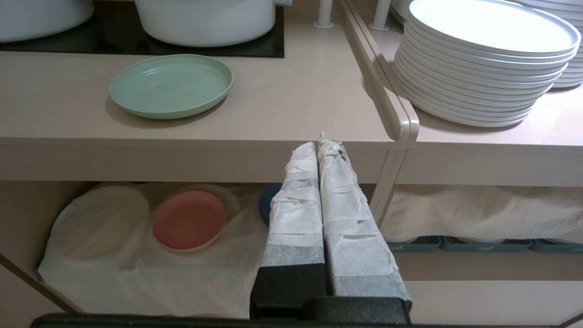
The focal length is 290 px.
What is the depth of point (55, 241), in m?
0.742
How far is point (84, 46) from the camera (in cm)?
60.0
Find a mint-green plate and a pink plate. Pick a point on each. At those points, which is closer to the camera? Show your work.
Mint-green plate: at (171, 85), depth ≈ 50.3 cm
Pink plate: at (189, 221), depth ≈ 79.2 cm
Comparison: 50.3 < 79.2
Closer: mint-green plate
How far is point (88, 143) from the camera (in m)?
0.407
